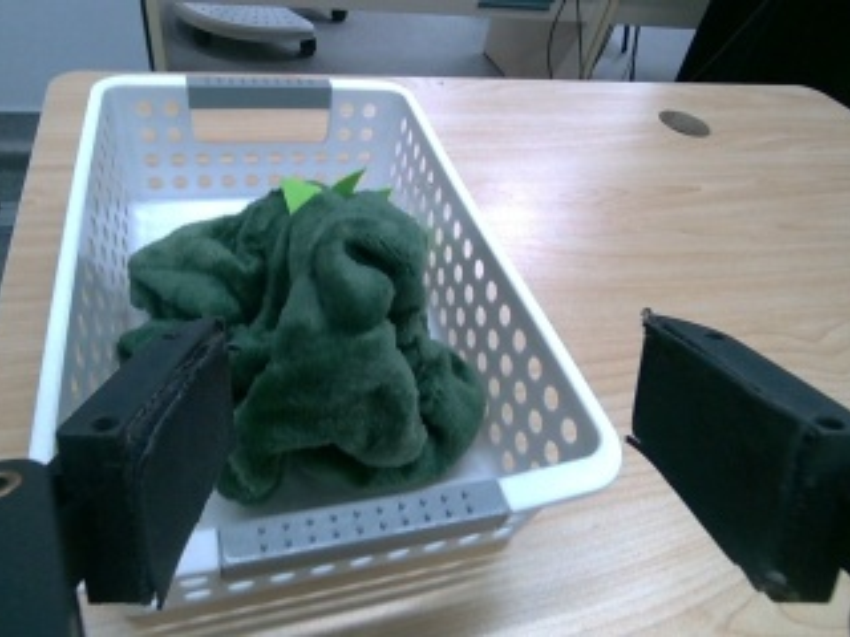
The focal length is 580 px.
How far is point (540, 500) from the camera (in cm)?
16.8
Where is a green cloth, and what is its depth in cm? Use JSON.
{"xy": [357, 394], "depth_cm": 17.8}
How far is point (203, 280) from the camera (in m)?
0.246
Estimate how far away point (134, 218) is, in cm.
33.1
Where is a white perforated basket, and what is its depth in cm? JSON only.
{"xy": [160, 179], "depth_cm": 33.7}
